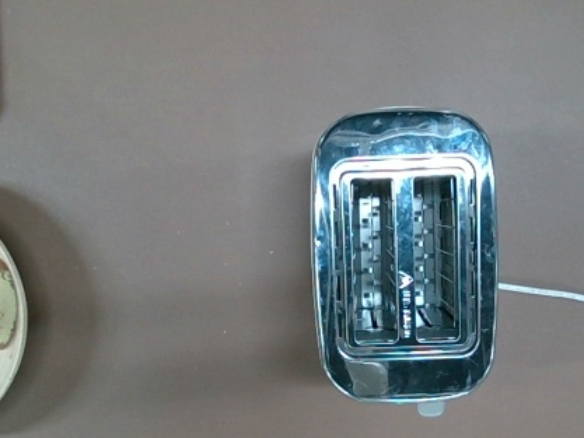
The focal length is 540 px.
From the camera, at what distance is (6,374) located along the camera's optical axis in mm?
641

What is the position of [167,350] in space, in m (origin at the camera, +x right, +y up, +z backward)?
(-0.146, -0.157, -0.649)

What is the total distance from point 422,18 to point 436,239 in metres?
0.256

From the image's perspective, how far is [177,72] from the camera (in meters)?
0.641

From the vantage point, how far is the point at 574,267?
59.4 centimetres

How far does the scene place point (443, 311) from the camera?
50.9 centimetres

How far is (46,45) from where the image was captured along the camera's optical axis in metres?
0.657

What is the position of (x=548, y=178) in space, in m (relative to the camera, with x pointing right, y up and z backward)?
(0.292, 0.047, -0.596)

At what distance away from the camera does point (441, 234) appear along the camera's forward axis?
524 millimetres

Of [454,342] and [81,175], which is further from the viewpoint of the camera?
[81,175]

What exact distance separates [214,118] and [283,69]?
95 mm

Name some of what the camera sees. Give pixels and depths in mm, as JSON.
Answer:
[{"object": "toaster", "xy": [405, 259], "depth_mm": 446}]

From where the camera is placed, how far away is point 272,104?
63.0 cm

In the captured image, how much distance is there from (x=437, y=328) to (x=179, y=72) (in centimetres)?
40.5

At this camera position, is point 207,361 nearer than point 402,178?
No

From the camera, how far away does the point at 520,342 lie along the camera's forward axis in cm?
60.2

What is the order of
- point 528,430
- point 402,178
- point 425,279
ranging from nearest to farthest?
point 402,178 < point 425,279 < point 528,430

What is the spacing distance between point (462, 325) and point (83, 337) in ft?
1.480
